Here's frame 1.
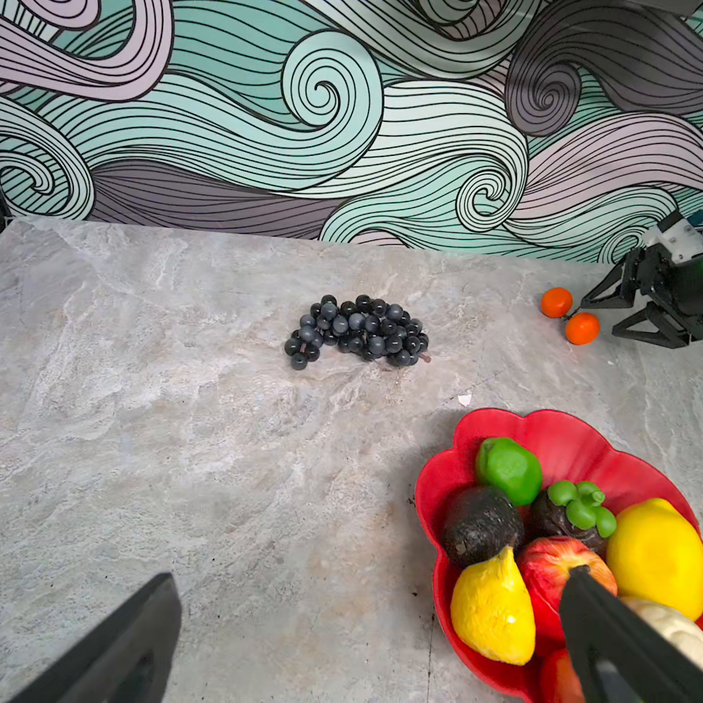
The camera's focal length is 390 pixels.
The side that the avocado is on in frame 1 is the right.
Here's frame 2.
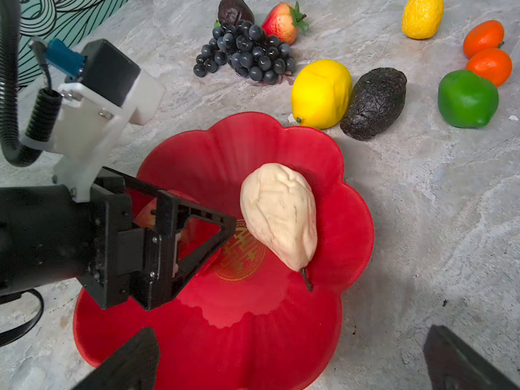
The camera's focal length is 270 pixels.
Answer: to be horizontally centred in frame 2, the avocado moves left.
